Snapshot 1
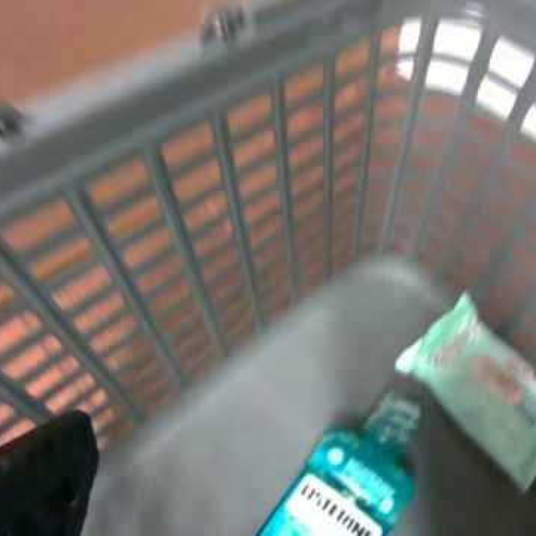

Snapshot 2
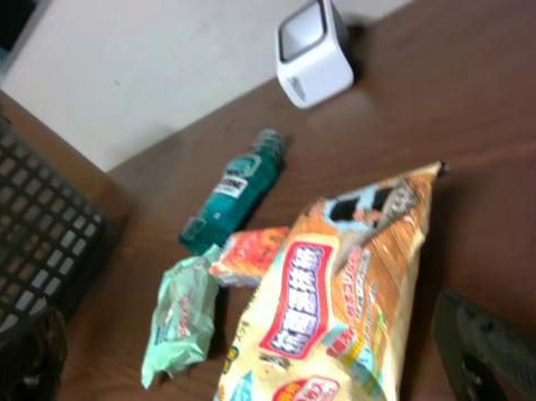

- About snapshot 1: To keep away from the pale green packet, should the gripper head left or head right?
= left
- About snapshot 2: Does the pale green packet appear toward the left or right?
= left
